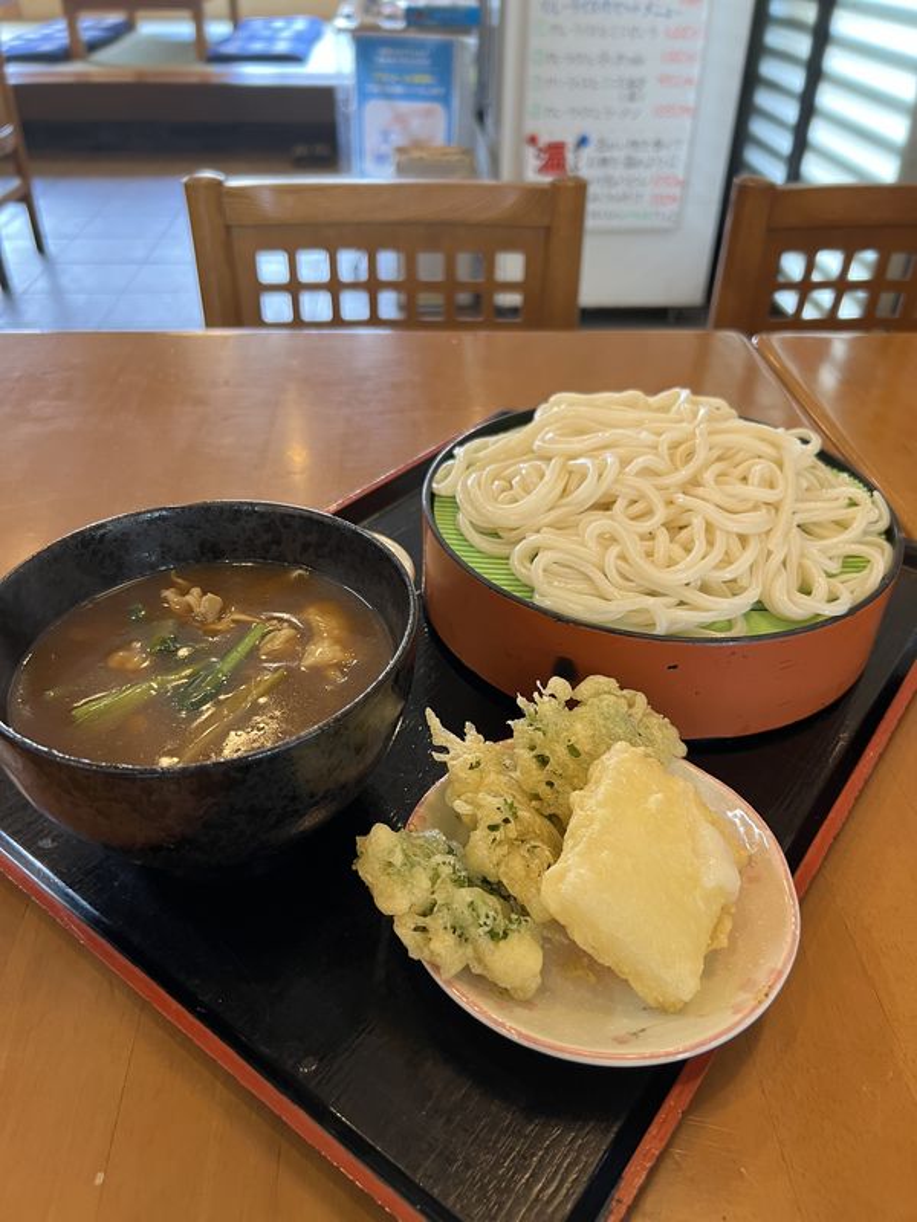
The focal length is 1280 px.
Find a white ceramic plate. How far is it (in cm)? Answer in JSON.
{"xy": [610, 1002], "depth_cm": 46.0}
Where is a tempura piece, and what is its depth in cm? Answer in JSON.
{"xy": [645, 877], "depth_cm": 44.9}
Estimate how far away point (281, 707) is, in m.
0.519
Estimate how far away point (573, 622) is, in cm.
56.7
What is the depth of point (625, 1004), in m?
0.460
